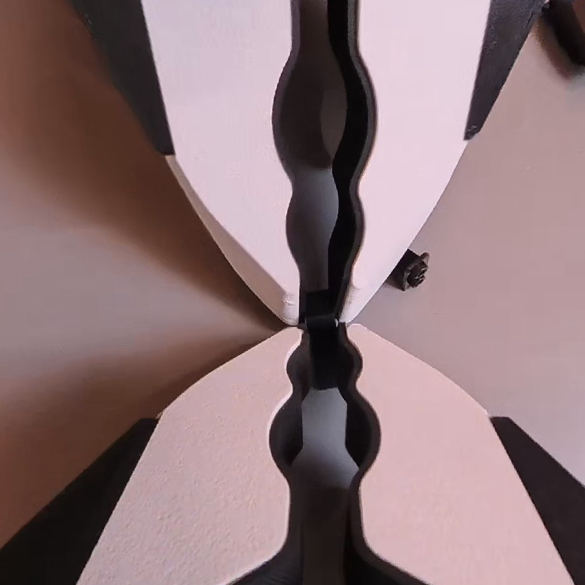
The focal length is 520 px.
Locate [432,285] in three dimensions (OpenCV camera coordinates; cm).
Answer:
(4.3, -0.1, 15.7)

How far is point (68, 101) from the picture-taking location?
0.640 ft

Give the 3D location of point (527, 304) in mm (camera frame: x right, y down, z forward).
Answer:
(70, 5, 151)

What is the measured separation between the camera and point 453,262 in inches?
6.22

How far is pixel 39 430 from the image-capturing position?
16.0cm

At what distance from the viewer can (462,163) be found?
0.549ft

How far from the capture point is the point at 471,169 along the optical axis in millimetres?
166

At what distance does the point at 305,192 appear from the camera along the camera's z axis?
172 mm

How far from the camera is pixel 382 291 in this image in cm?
15.8

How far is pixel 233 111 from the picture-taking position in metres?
0.112

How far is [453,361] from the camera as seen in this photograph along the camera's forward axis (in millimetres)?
148
